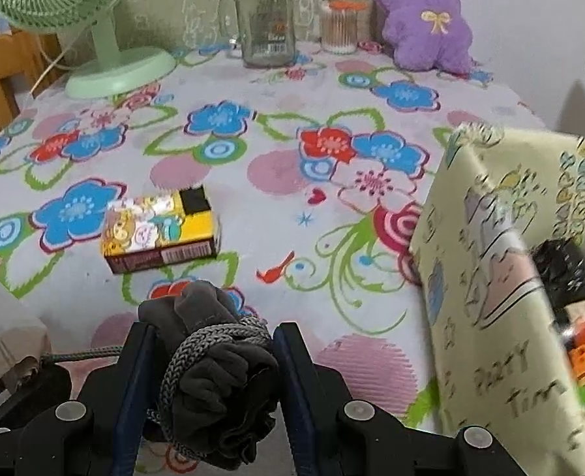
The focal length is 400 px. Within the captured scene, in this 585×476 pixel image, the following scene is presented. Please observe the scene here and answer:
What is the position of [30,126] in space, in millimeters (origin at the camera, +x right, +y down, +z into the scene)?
(-339, -150, 432)

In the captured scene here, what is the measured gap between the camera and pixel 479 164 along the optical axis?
0.154 meters

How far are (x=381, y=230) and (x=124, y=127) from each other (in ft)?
0.988

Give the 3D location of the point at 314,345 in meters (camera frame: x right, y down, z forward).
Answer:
(0.013, 0.057, 0.210)

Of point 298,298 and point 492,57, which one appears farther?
point 492,57

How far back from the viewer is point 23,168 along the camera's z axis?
1.155 feet

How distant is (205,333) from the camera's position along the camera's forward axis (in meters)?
0.103

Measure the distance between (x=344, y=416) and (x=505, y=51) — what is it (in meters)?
0.776

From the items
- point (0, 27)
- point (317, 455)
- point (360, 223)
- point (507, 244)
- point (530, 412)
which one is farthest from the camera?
point (0, 27)

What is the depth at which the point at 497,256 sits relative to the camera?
0.423 ft

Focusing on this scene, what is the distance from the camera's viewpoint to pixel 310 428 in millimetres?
76

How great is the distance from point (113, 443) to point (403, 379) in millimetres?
162

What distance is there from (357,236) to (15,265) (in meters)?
0.252

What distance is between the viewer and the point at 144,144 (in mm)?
372

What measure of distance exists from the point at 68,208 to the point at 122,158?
0.260 feet

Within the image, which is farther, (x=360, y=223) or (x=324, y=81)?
(x=324, y=81)

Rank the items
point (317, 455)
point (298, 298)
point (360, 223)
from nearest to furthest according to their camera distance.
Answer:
point (317, 455)
point (298, 298)
point (360, 223)

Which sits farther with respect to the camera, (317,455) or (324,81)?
(324,81)

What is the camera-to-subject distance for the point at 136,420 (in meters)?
0.081

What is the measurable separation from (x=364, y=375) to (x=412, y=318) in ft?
0.154

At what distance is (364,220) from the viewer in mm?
283

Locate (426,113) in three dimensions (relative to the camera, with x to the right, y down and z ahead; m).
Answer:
(0.150, -0.132, 0.409)

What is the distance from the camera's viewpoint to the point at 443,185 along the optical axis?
187 mm
